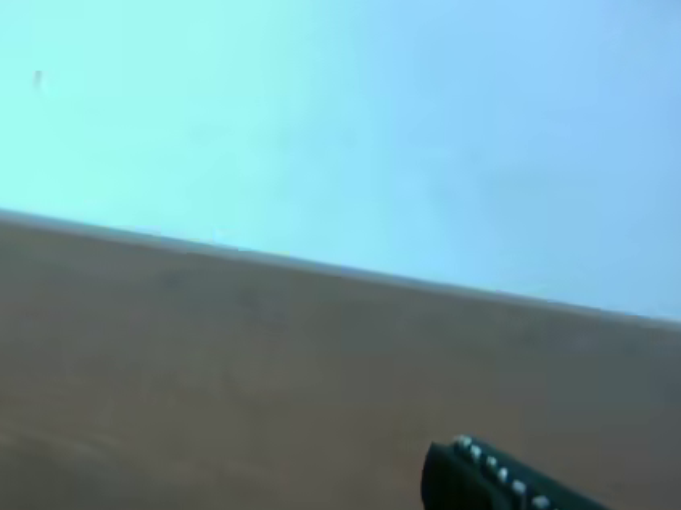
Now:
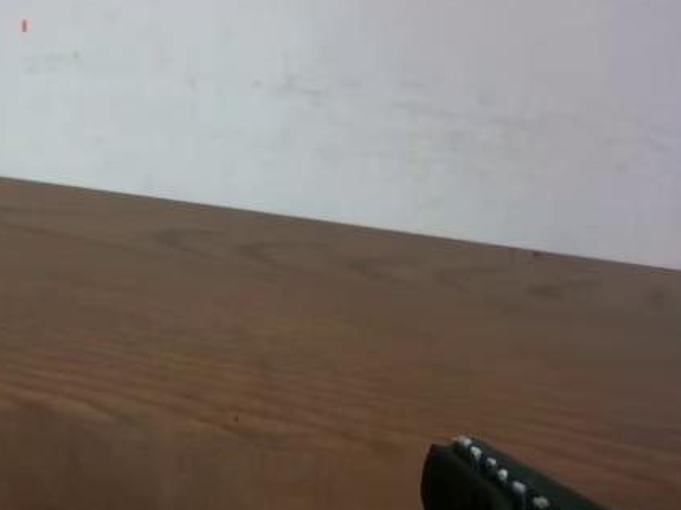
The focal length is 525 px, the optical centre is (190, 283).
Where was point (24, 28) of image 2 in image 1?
[38, 77]
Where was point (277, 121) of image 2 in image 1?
[273, 170]
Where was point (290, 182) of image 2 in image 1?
[284, 227]
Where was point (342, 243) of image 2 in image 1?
[332, 287]
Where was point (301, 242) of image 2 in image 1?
[293, 284]
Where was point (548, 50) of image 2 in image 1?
[527, 113]
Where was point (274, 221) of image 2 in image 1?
[268, 263]
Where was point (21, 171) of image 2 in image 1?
[29, 208]
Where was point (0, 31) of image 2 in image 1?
[15, 79]
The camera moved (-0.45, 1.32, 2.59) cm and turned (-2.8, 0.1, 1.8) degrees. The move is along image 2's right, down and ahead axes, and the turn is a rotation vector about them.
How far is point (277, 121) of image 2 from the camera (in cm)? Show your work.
Match in image 1: (273, 170)
Lens distortion: small
With the camera's turn undone = (273, 170) rotated by (2.8, -0.1, -1.8) degrees = (269, 140)
Parallax in y = 140 - 121 = 19 px
Pixels from centre = 140 - 283 = -143 px
Depth = (focal length * move down - pixels from centre * move ahead) / parallax = (525 * 1.32 - (-143) * 2.59) / 19 = (693 - (-370.37)) / 19 = 1063.37 / 19 = 56.0 cm
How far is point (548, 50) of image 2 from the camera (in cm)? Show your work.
Match in image 1: (527, 113)
Lens distortion: small
With the camera's turn undone = (527, 113) rotated by (2.8, -0.1, -1.8) degrees = (526, 74)
Parallax in y = 74 - 50 = 24 px
Pixels from centre = 74 - 283 = -209 px
Depth = (focal length * move down - pixels from centre * move ahead) / parallax = (525 * 1.32 - (-209) * 2.59) / 24 = (693 - (-541.31)) / 24 = 1234.31 / 24 = 51.4 cm
